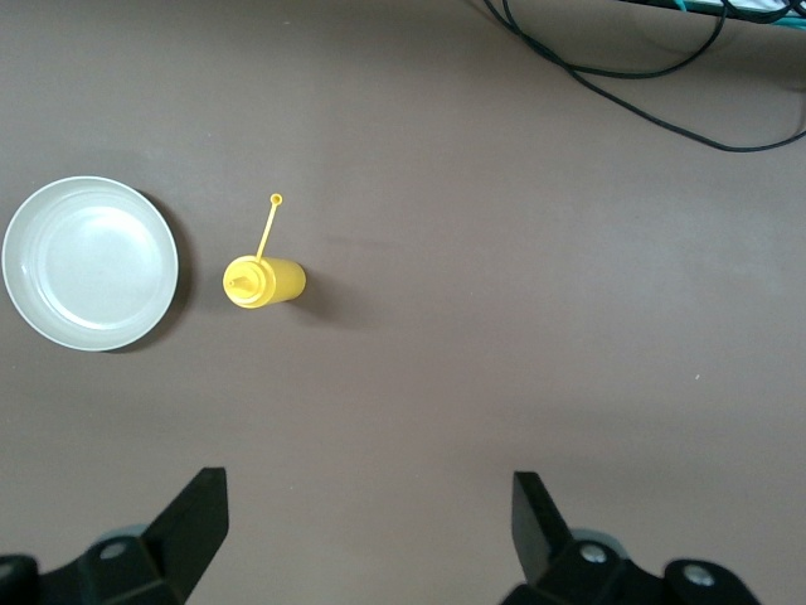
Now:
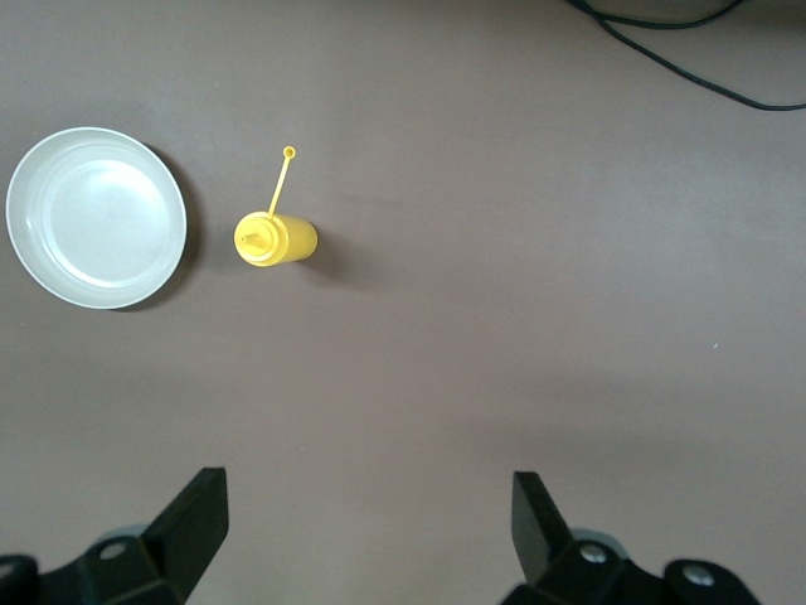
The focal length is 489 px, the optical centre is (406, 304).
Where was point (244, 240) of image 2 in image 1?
[232, 283]
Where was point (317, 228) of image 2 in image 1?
[306, 269]
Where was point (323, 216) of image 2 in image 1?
[311, 257]
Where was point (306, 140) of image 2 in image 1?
[295, 185]
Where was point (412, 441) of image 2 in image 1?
[401, 478]
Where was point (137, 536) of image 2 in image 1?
on the gripper
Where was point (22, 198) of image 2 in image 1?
[18, 244]
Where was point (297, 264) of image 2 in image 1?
[286, 304]
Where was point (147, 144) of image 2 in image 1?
[141, 191]
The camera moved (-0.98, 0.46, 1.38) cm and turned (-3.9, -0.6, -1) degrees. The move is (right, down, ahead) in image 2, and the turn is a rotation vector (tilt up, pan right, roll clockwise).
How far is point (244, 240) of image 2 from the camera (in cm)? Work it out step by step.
Match in image 1: (232, 283)
Lens distortion: small
Without the rotation = (232, 283) rotated by (3.9, 0.6, 1) degrees = (238, 247)
Parallax in y = 247 - 240 = 7 px, too small to triangulate
Estimated depth ~ 41.0 cm
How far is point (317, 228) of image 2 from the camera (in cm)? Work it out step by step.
Match in image 1: (306, 269)
Lens distortion: small
Without the rotation = (306, 269) rotated by (3.9, 0.6, 1) degrees = (312, 234)
Parallax in y = 234 - 228 = 6 px, too small to triangulate
Estimated depth ~ 55.7 cm
